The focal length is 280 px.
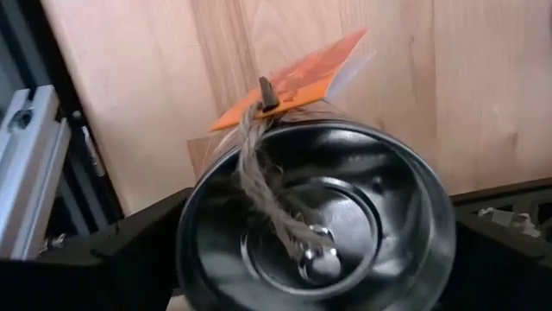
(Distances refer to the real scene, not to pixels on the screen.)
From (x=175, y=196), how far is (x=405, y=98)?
12.6cm

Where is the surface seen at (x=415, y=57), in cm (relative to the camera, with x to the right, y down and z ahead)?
(7.3, -5.0, 14.4)

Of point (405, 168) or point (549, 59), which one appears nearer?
point (405, 168)

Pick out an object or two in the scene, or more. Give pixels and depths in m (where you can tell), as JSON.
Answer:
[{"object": "shiny silver candle holder", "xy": [315, 233], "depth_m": 0.070}, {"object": "orange tag", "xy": [297, 79]}]

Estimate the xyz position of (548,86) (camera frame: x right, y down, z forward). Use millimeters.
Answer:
(148, -36, 150)

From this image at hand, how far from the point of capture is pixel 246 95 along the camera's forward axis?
5.75 inches

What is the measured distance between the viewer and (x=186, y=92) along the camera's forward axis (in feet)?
0.478

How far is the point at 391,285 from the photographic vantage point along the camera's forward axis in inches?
2.87

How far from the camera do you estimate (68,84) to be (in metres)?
0.143

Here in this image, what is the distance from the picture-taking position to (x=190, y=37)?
13.8 cm

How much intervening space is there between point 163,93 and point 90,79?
37 millimetres

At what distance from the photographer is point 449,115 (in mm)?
153

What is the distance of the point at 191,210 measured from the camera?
0.071m

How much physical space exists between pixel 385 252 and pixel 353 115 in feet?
0.304

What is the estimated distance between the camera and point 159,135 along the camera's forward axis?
0.498ft

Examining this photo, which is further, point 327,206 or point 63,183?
point 63,183

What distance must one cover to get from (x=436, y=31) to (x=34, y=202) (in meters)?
0.200
